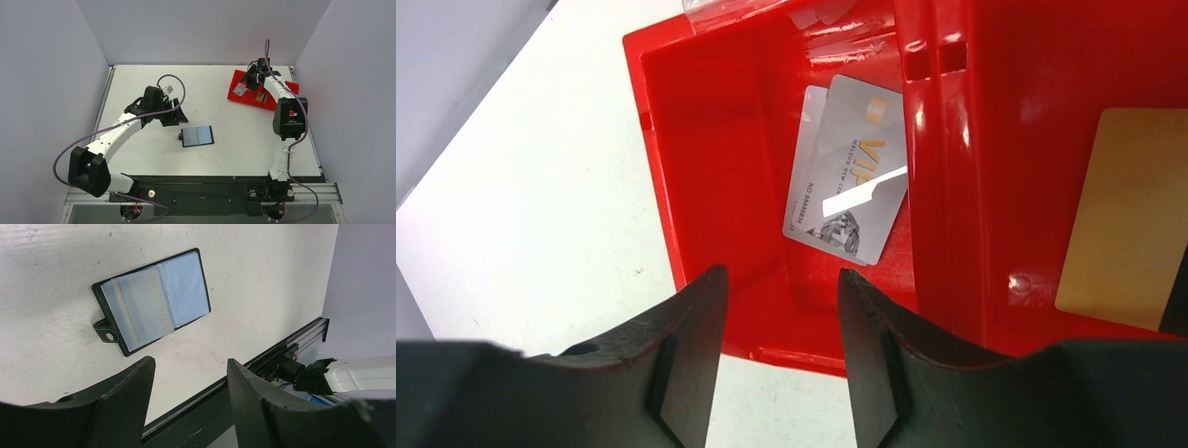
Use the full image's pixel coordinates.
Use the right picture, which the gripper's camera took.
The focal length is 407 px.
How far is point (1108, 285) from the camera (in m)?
0.164
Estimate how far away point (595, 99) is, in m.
0.291
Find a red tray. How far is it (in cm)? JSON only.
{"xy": [705, 139], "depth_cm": 18.8}
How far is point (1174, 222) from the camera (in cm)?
14.9
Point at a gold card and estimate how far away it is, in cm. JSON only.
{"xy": [1130, 220], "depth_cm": 15.5}
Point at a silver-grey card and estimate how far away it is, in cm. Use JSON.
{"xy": [848, 183], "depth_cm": 20.7}
